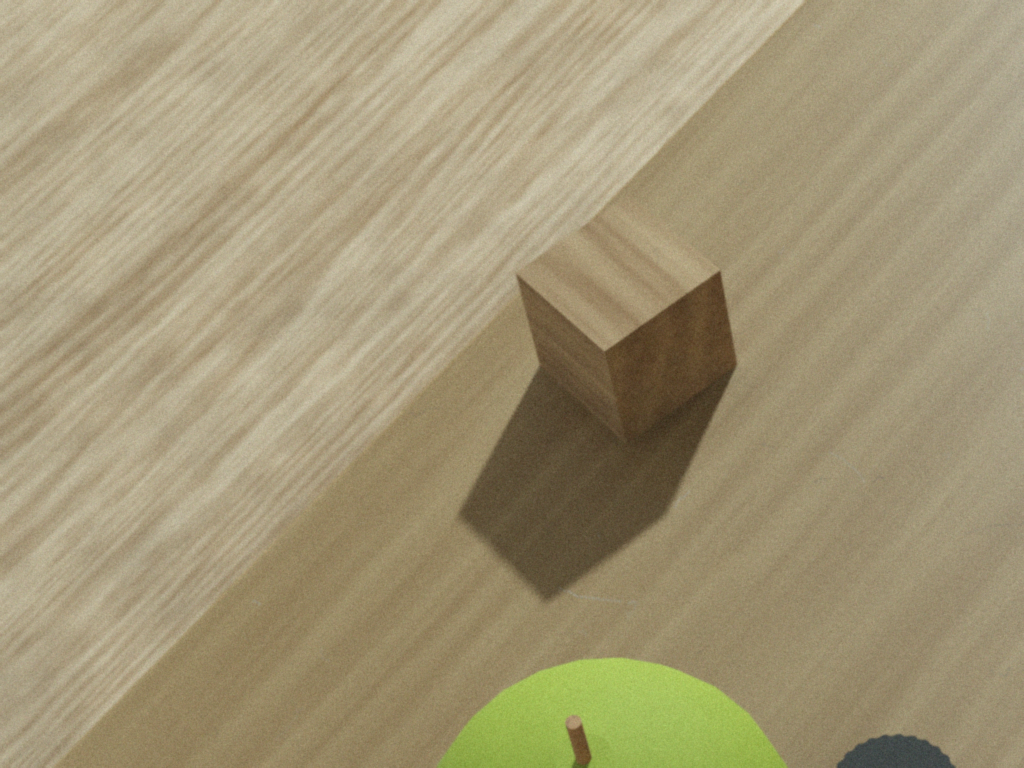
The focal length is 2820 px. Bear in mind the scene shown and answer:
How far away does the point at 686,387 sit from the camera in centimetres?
54.4

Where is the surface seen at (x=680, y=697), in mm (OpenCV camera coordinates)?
(26, 49, 440)

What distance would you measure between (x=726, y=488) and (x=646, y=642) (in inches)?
1.45

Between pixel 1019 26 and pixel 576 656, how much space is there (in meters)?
0.178

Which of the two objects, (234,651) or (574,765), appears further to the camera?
(234,651)

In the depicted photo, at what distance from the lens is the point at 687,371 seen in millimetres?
541

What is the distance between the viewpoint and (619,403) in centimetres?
53.3

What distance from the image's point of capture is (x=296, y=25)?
1.847 m

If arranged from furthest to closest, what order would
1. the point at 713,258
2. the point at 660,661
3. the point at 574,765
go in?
the point at 713,258 → the point at 660,661 → the point at 574,765

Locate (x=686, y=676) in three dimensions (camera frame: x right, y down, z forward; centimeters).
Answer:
(2.8, 4.7, 44.9)

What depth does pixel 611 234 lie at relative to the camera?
53.9 centimetres

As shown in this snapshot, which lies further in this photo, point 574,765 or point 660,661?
point 660,661

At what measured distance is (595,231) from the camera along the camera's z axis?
21.28 inches

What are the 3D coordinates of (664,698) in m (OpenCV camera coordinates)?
(0.024, 0.049, 0.439)

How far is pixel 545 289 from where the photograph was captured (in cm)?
53.3

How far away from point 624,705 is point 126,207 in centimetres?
136.4

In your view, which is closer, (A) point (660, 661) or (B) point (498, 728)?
(B) point (498, 728)

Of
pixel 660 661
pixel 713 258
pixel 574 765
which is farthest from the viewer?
pixel 713 258

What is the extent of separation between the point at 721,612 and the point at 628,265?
0.227 feet

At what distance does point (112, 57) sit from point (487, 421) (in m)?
1.351

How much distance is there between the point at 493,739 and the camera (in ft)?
1.442

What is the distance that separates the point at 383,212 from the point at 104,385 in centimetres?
20.1

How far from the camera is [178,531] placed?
159.3cm
